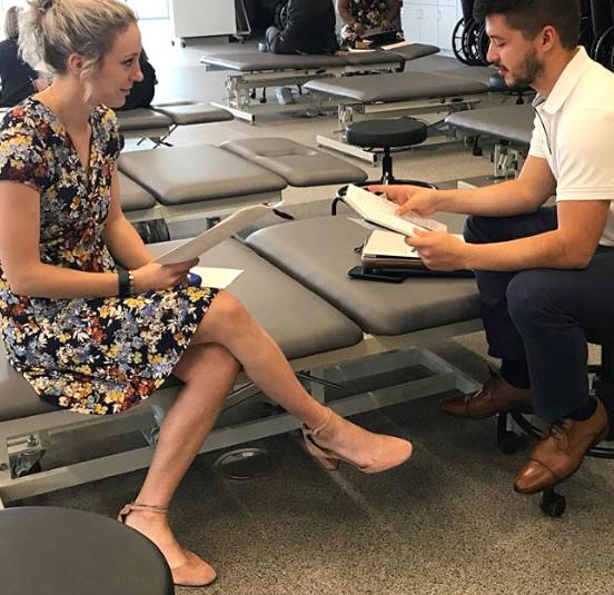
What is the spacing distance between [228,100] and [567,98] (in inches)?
229

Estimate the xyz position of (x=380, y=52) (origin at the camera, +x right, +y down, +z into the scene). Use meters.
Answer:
(0.56, -1.87, 7.15)

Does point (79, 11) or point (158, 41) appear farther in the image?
point (158, 41)

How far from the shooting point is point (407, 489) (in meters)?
2.29

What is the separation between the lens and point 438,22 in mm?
10930

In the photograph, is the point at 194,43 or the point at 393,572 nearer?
the point at 393,572

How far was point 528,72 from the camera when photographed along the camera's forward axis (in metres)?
2.05

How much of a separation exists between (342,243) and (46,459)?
990mm

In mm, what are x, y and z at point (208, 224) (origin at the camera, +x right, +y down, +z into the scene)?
(-444, -332, 4275)

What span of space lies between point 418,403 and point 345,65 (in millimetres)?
4840

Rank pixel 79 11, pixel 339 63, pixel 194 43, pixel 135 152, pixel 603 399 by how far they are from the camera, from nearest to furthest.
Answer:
pixel 79 11, pixel 603 399, pixel 135 152, pixel 339 63, pixel 194 43

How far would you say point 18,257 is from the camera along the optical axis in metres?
1.89

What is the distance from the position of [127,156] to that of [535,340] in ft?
8.34

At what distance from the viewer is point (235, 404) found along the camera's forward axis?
2.58m

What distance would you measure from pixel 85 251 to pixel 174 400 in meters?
0.39

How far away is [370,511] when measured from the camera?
2215 mm

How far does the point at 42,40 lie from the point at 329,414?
0.99 metres

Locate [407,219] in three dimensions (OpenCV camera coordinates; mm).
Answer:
(240, -186, 2246)

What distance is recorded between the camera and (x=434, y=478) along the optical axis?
2.33 m

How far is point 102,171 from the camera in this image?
2.10 metres

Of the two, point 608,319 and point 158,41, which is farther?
point 158,41

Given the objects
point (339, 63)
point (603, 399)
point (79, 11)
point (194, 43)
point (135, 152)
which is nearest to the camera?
point (79, 11)

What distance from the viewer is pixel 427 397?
8.99 feet
